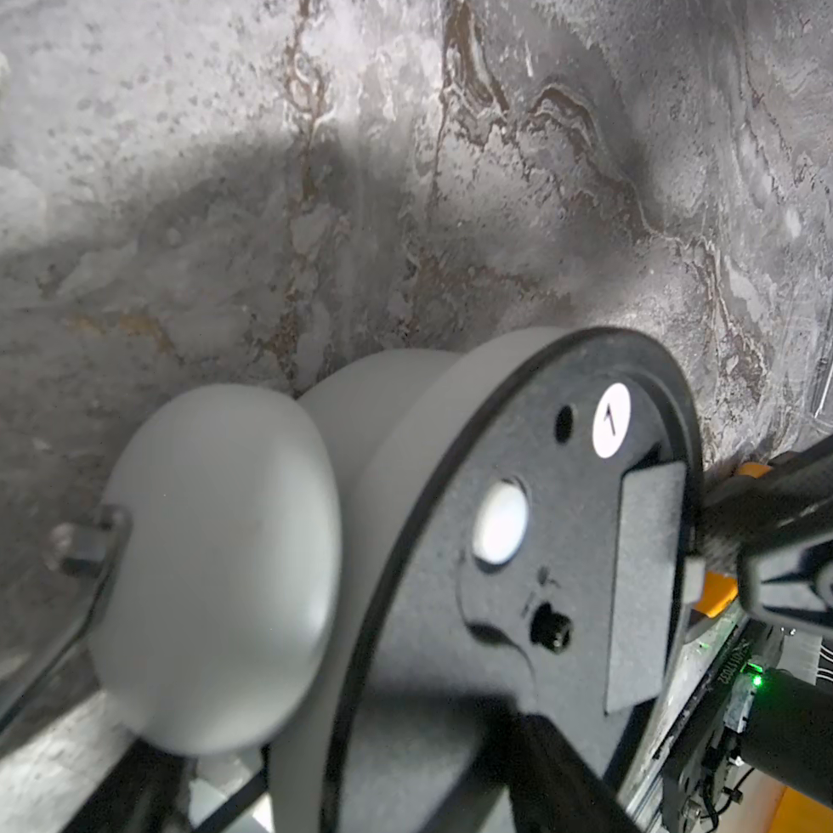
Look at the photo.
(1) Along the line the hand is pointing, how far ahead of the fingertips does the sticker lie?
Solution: 2.5 centimeters.
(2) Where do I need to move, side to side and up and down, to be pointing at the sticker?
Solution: 4.4 centimeters to the right; 4.5 centimeters up.
